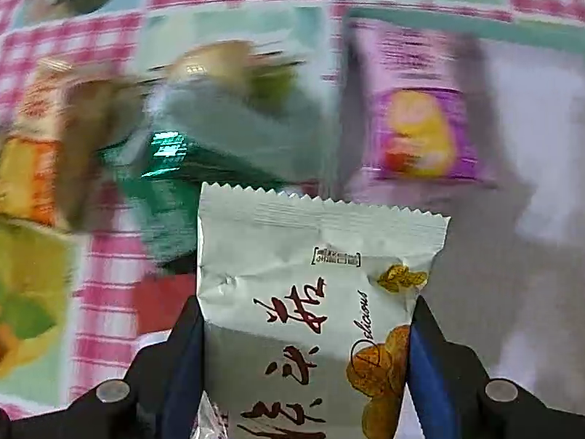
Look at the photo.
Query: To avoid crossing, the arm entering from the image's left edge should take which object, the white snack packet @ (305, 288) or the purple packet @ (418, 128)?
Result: The white snack packet.
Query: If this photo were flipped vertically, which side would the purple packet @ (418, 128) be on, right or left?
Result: Right.
